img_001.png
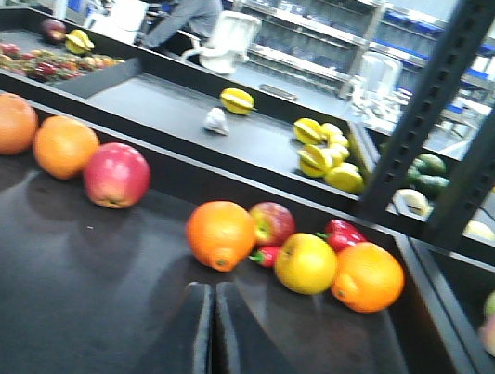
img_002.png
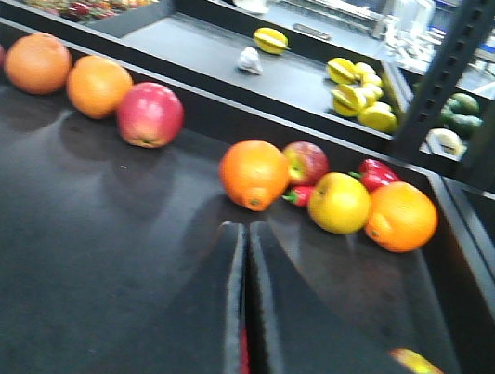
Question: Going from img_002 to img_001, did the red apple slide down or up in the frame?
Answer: down

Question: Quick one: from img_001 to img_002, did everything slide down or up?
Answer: up

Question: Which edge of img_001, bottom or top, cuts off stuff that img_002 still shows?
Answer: bottom

